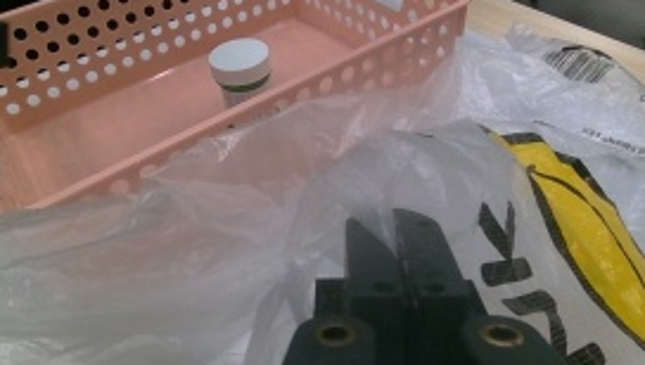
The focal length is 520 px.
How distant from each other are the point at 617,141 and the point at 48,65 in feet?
1.269

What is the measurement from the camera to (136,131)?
397mm

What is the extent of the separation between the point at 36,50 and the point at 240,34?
0.162 meters

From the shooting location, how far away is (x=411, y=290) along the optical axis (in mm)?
81

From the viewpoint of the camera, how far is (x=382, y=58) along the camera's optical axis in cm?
30.3

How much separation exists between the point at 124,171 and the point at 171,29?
238mm

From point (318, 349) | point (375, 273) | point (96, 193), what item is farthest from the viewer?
point (96, 193)

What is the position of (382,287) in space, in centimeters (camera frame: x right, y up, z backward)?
(1.0, -1.7, -8.3)

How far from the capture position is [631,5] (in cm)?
174.9

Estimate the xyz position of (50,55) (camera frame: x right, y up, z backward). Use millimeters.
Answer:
(-200, 93, -395)

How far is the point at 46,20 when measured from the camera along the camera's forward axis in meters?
0.380

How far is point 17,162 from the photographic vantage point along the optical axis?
1.238 feet

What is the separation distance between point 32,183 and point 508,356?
0.378 metres

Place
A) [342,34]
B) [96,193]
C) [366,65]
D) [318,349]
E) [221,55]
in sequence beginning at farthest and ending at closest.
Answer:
[342,34] → [221,55] → [366,65] → [96,193] → [318,349]

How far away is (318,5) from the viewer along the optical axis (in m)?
0.461

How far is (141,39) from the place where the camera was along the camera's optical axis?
43.3 centimetres

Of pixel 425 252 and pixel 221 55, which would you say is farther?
pixel 221 55

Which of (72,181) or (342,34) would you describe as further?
(342,34)

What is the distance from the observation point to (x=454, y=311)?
0.076m

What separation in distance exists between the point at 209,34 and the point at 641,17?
1736 mm

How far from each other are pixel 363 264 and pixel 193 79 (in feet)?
1.247

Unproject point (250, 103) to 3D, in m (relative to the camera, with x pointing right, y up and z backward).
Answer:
(-0.035, 0.039, -0.259)

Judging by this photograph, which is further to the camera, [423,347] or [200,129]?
[200,129]
